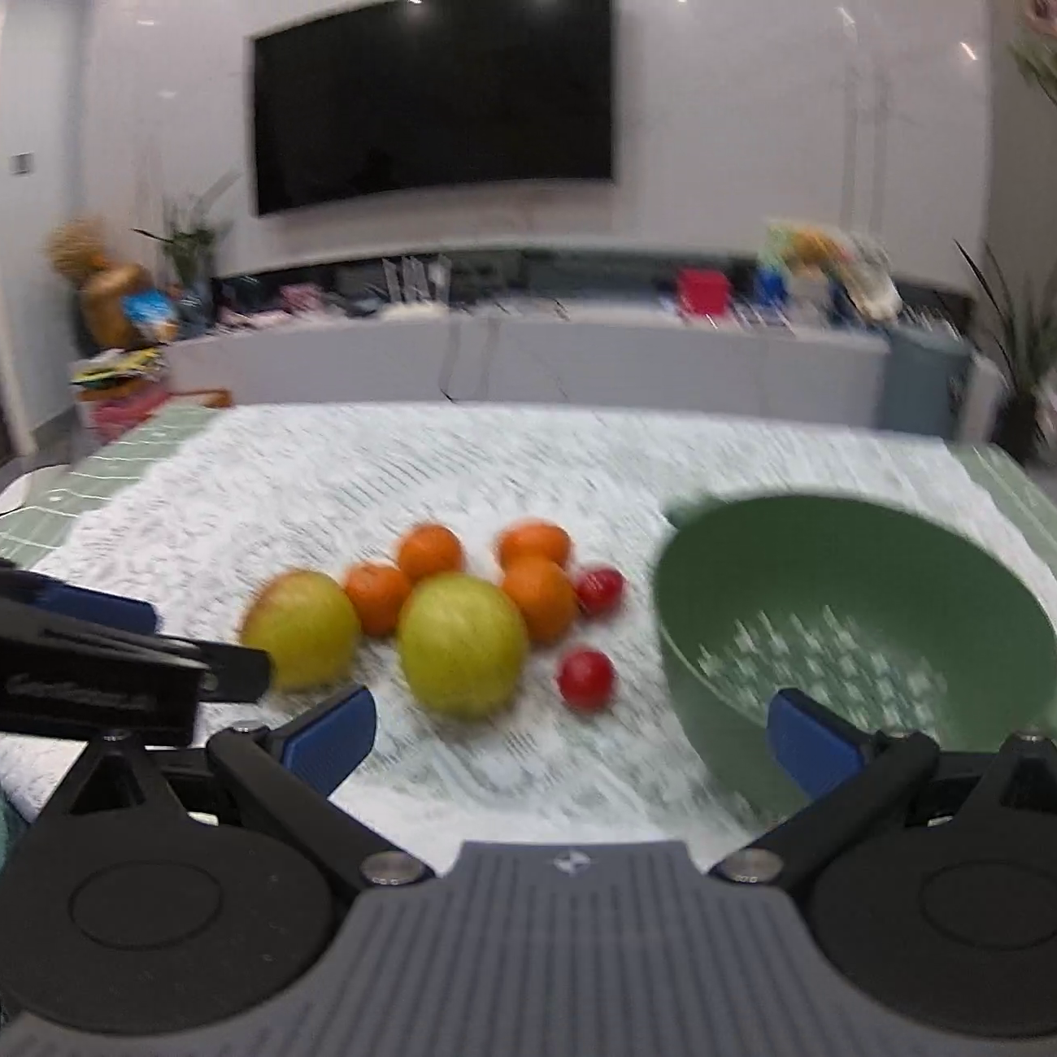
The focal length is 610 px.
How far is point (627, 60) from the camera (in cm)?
137.4
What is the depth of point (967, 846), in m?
0.053
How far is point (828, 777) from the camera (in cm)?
10.2
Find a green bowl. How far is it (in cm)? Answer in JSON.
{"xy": [869, 607], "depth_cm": 33.2}
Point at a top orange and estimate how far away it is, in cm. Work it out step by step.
Location: (531, 537)
Edges: (497, 545), (570, 543)
Span in the image = √((570 − 497)² + (545 − 543)²) = 73 px
Actual span ≈ 4.5 cm
Depth = focal length × actual span / span in the image = 610 × 4.5 / 73 = 37.6 cm
